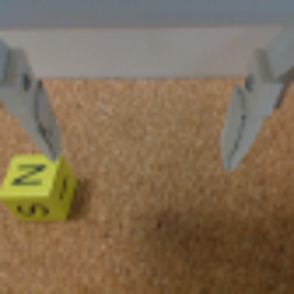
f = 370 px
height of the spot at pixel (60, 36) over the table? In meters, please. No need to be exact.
It's 0.03m up.
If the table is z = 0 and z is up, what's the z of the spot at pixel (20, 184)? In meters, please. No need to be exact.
Its height is 0.03m.
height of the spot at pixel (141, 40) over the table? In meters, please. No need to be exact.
It's 0.03m up.
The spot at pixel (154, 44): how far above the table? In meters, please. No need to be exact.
It's 0.02m up.
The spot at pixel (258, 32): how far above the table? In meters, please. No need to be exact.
It's 0.03m up.
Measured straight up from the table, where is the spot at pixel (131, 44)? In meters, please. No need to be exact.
It's 0.02m up.
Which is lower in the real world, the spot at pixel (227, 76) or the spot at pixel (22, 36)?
It's the spot at pixel (227, 76).
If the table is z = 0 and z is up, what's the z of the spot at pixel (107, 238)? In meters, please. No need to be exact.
Its height is 0.00m.
